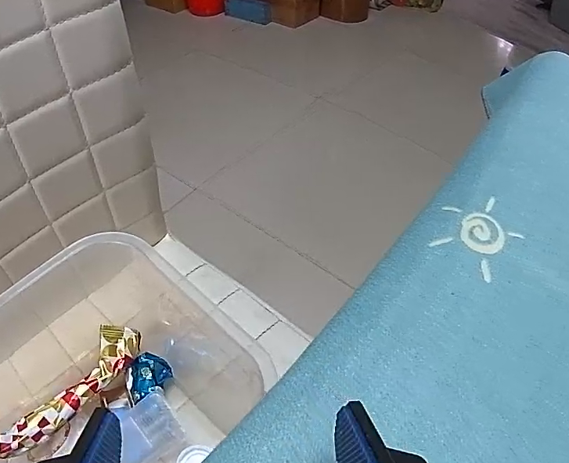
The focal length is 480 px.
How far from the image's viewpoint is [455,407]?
0.518ft

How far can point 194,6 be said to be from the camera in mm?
2057

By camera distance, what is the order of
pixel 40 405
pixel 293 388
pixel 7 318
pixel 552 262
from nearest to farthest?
pixel 293 388 → pixel 552 262 → pixel 7 318 → pixel 40 405

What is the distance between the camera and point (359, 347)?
0.574 ft

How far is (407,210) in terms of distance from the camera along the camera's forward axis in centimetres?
131.1

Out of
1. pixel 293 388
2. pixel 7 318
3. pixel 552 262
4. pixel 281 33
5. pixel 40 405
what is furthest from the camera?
pixel 281 33

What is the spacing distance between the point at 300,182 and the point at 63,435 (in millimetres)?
1051

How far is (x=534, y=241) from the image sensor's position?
212 mm

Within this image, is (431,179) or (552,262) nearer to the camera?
(552,262)

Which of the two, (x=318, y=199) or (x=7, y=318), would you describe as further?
(x=318, y=199)

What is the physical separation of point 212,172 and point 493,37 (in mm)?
1716

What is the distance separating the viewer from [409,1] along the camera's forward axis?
223.8cm

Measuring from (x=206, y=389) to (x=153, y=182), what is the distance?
233 mm

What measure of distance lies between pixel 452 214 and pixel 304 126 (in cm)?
134.2

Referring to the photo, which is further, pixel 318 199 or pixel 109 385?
pixel 318 199

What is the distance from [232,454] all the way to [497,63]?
7.362 ft

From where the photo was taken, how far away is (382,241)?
1.231 metres

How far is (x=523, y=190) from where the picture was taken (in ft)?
0.771

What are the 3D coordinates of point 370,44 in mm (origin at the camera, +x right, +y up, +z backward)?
(380, 805, -1942)

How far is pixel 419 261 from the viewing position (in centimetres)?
20.3

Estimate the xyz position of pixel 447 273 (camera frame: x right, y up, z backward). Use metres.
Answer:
(0.070, -0.017, -0.197)

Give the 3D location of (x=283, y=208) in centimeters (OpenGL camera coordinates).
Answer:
(-0.2, 6.1, -128.8)

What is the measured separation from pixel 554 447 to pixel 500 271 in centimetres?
8.0
